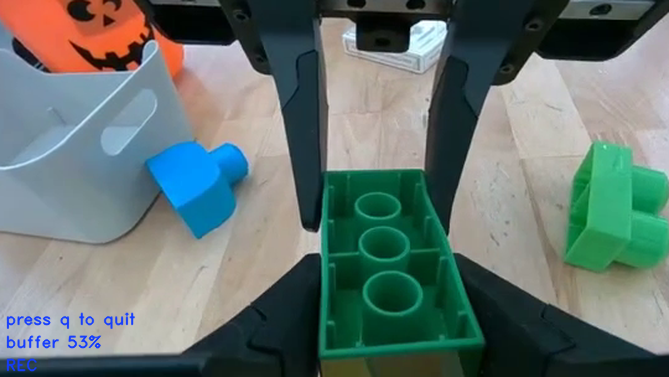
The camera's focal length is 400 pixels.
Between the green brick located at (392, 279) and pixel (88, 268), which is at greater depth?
Pixel (88, 268)
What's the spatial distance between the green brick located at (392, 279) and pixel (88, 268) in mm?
253 mm
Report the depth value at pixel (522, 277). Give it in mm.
204 mm
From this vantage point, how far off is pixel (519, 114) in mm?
290 mm
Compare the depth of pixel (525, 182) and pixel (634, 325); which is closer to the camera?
Pixel (634, 325)
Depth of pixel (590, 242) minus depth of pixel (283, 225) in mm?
-74 mm
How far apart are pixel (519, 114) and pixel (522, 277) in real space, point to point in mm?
137 mm
